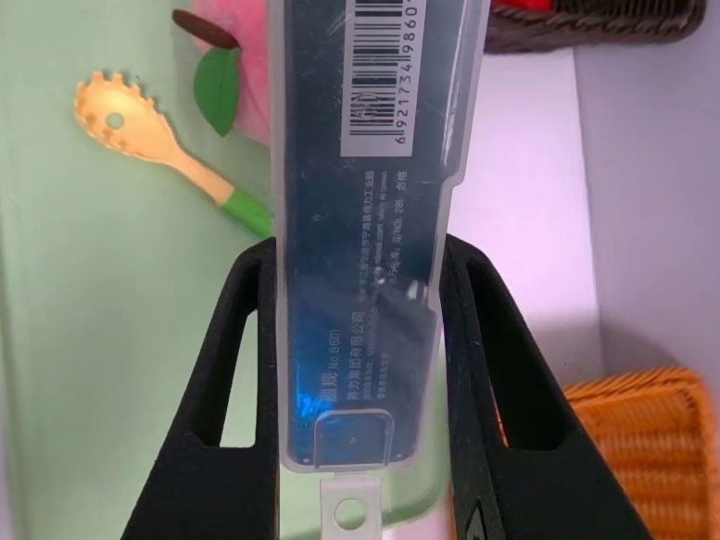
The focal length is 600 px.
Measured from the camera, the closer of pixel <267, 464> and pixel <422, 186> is pixel <267, 464>.
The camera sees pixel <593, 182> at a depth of 50 centimetres.
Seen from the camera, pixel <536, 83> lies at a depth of 49 centimetres.
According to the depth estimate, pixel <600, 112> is 49 centimetres from the camera.
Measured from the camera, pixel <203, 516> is 7 centimetres away.
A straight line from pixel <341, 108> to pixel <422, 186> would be 2 centimetres long.
